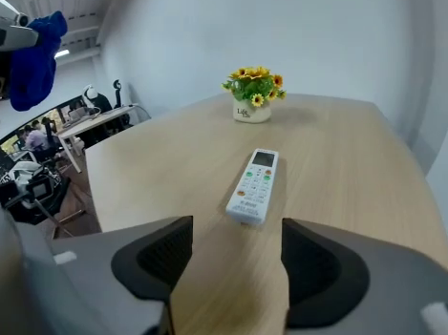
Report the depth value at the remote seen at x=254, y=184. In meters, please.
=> 0.176 m
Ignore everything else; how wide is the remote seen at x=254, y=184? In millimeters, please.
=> 42 mm
